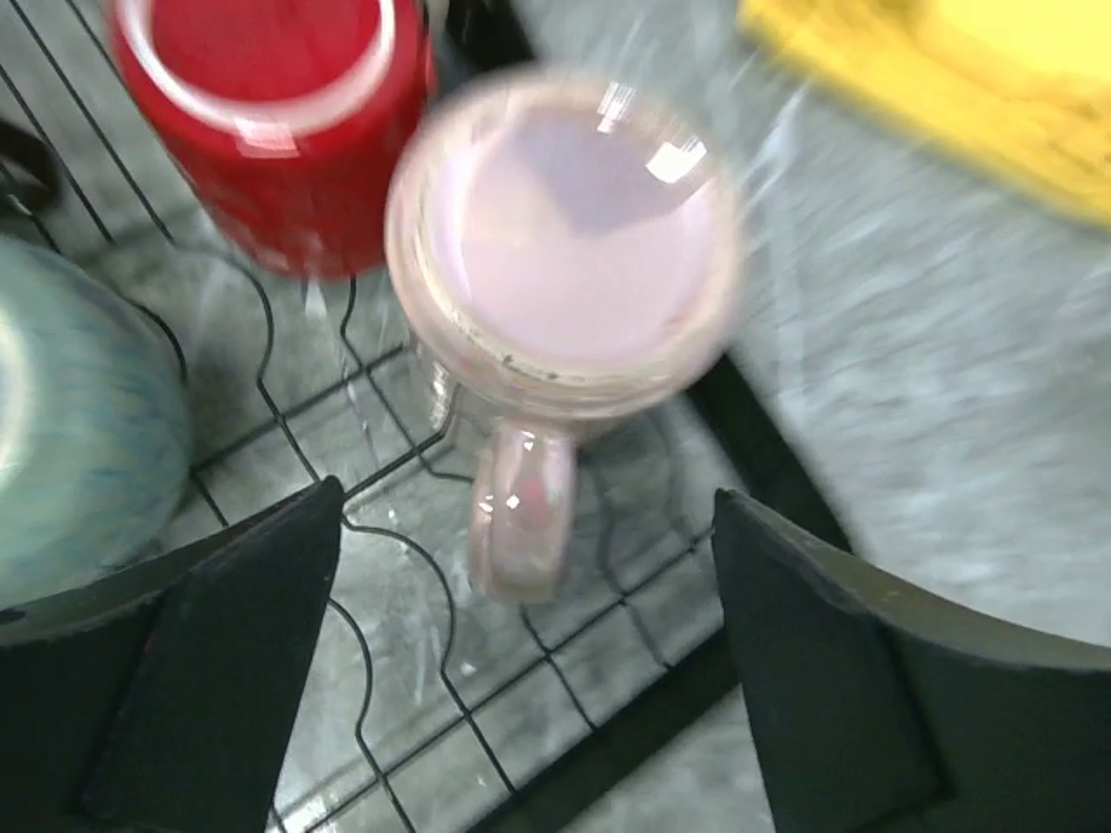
To stack the pinkish-beige mug at pixel x=565, y=217 on top of the small teal mug at pixel x=94, y=412, which way across the picture must the pinkish-beige mug at pixel x=565, y=217 be moved, right or left?
1: left
2: right

1

If we want the small teal mug at pixel x=94, y=412 and the pinkish-beige mug at pixel x=565, y=217 less likely to touch, which way should the small teal mug at pixel x=94, y=412 be nudged sideways in the picture, right or left?
1: left
2: right

1

In a coordinate system for this image where y increases upward, would the handle at pixel x=523, y=511 get a higher y value than the pinkish-beige mug at pixel x=565, y=217?
1: yes
2: no

2

If the photo were flipped upside down, which of the pinkish-beige mug at pixel x=565, y=217 or the handle at pixel x=523, y=511 would end up nearer the top edge?
1: the pinkish-beige mug
2: the handle

2

